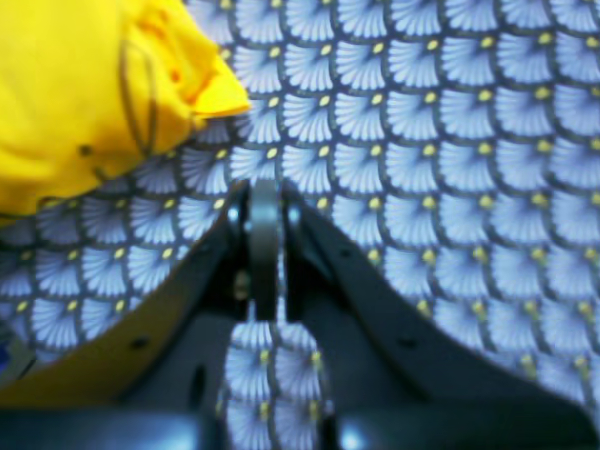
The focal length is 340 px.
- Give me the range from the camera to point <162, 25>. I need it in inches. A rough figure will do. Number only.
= 6
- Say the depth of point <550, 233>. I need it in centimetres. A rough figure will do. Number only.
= 19
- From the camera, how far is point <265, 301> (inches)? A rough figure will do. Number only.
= 4
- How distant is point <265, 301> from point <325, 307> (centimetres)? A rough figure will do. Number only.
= 2
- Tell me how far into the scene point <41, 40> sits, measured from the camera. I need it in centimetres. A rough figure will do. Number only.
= 14
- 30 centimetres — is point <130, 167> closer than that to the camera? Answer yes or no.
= yes
